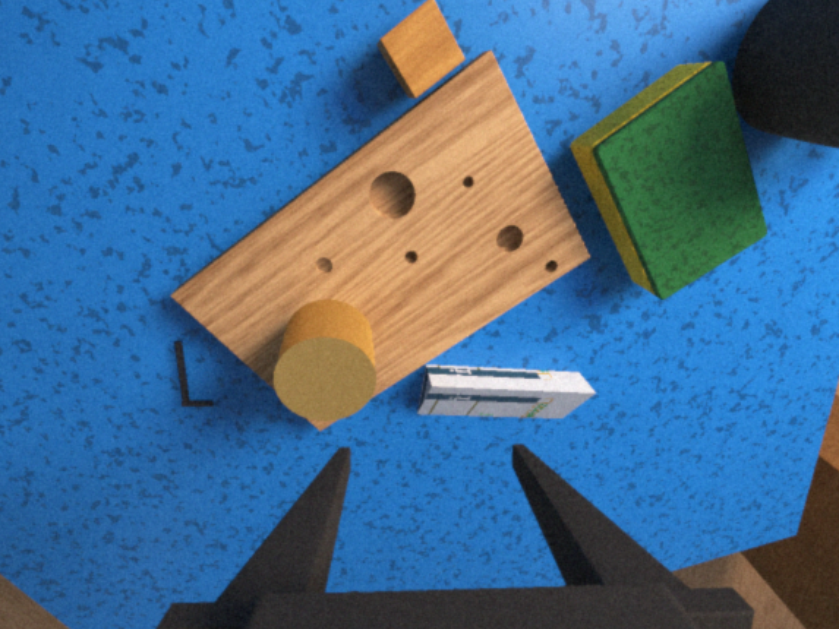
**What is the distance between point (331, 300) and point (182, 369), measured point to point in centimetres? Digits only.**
11

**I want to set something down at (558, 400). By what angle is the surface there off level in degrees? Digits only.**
31

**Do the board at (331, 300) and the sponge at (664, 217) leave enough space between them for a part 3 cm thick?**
Nope.

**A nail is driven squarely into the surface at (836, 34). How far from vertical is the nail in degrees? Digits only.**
88

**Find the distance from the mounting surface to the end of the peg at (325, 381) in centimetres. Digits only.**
5

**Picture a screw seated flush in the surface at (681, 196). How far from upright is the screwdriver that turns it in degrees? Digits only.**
0

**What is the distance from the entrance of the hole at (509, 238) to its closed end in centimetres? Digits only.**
1

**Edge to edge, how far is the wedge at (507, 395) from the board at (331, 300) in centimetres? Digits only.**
1

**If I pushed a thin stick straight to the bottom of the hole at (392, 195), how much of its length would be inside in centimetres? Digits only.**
1

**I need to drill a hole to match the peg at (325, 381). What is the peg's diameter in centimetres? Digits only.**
5

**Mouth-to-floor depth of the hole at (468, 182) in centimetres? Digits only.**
1

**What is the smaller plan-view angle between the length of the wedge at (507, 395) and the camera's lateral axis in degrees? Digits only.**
8

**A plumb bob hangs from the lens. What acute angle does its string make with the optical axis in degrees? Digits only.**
27

